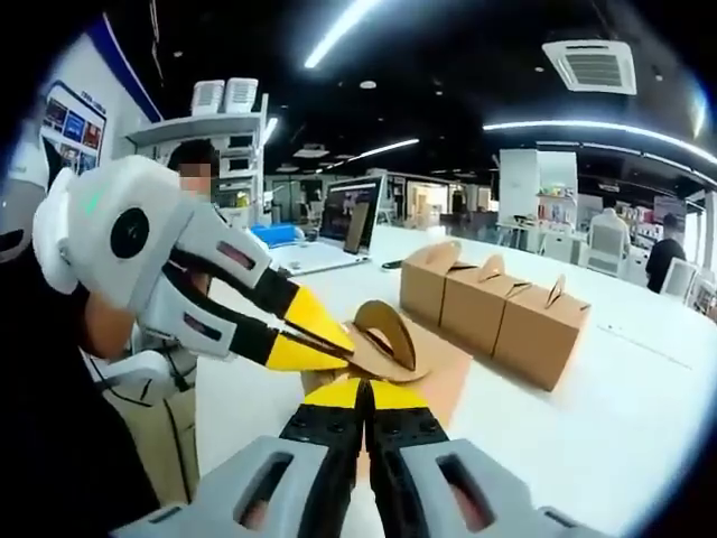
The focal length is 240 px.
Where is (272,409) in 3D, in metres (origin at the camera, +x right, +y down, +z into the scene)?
(-0.087, 0.133, 0.186)

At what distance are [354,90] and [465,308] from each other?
3624 mm

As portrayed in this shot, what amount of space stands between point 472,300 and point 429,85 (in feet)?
11.27

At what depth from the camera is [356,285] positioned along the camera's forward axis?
0.52 meters

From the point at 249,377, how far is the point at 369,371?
0.17 m

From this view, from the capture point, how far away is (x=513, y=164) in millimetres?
3919

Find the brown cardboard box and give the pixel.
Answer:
(392, 353)

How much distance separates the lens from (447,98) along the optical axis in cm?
267.3

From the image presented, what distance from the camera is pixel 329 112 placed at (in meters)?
3.45

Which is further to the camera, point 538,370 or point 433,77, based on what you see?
point 433,77

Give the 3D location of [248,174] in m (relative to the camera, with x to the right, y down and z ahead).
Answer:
(-1.019, -0.849, 1.781)

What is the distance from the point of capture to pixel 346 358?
0.14 meters

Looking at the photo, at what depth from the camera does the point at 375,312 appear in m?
0.16

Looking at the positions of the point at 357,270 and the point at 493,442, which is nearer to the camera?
the point at 493,442

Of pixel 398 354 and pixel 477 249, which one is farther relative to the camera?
pixel 477 249

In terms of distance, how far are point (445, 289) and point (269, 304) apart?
0.26 metres

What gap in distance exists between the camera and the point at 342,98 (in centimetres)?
294.2

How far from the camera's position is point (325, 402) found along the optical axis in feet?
0.26
